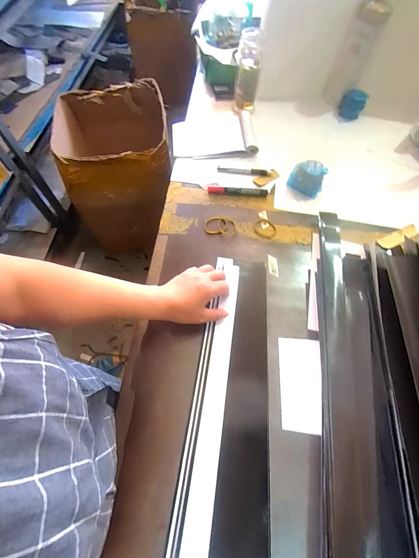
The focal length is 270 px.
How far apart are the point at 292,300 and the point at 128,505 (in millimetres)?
414

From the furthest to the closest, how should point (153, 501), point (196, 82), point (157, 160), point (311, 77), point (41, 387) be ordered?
point (157, 160) > point (196, 82) > point (311, 77) > point (153, 501) > point (41, 387)

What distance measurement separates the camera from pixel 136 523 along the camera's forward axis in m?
0.37

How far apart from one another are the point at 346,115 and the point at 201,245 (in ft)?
1.87

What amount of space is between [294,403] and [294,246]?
0.30 meters

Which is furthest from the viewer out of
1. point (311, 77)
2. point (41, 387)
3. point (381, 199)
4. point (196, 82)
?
point (196, 82)

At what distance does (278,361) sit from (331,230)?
289 millimetres

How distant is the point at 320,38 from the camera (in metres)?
0.66

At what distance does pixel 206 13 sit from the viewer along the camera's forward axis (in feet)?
4.20

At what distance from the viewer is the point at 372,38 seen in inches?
25.73

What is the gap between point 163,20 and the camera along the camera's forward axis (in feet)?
6.66

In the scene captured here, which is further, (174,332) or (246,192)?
(246,192)

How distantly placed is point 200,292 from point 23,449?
11.63 inches

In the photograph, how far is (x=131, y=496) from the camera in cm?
38.8

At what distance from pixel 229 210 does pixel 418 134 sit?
522mm

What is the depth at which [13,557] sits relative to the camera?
15.4cm

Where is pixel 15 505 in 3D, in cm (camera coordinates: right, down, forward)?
(-11.5, 13.4, 15.9)

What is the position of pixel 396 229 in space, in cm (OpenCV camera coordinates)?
(41.0, -10.8, 59.0)

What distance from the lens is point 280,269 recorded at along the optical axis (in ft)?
1.78

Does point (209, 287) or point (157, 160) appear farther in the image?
point (157, 160)

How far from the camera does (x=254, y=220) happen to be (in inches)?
23.48

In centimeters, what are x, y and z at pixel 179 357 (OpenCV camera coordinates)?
(-5.3, 13.9, 47.4)
